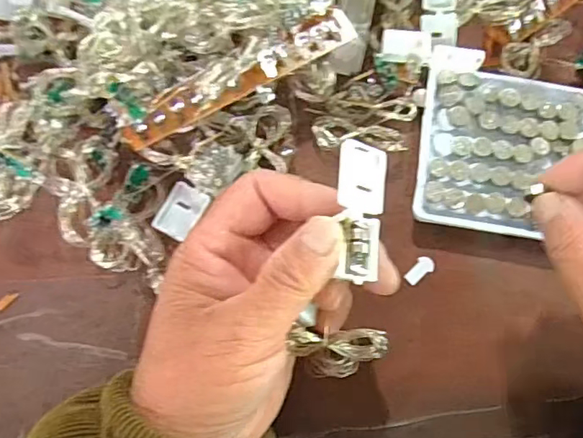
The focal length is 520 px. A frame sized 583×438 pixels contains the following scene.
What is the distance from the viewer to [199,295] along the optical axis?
0.658 ft

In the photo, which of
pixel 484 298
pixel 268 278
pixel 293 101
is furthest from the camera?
pixel 293 101

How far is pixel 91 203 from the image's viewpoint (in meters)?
0.28

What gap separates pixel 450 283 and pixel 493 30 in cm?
15.8

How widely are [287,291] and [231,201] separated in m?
0.05

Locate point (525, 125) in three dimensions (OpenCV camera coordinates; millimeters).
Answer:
(130, -52, 279)

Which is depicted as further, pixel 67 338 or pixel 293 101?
pixel 293 101

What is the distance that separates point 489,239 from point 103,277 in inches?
8.15

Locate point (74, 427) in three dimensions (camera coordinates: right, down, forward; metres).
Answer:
(-0.081, 0.080, 0.202)

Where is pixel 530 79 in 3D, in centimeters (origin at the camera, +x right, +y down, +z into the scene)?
(13.7, -7.9, 28.8)

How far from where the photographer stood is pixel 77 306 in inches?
10.80

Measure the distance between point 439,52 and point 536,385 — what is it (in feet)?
0.62

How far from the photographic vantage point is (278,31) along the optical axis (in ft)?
0.90

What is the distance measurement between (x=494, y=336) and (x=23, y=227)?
25.3 cm

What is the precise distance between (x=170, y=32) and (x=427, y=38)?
0.13 meters

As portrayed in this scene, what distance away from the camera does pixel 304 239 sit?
19.5 cm

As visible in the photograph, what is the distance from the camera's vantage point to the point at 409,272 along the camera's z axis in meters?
0.27

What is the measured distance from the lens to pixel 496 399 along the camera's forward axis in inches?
9.89

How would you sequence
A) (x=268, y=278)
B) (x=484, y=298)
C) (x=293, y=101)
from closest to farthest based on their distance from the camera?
1. (x=268, y=278)
2. (x=484, y=298)
3. (x=293, y=101)

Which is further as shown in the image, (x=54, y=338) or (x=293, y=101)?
(x=293, y=101)

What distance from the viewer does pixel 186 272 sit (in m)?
0.20

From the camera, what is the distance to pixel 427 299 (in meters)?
0.27

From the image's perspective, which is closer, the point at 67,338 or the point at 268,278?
the point at 268,278
